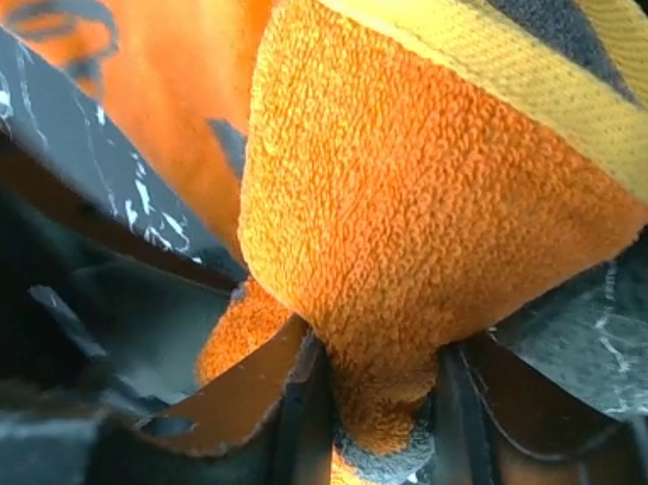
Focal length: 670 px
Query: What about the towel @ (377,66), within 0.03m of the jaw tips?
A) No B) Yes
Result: A
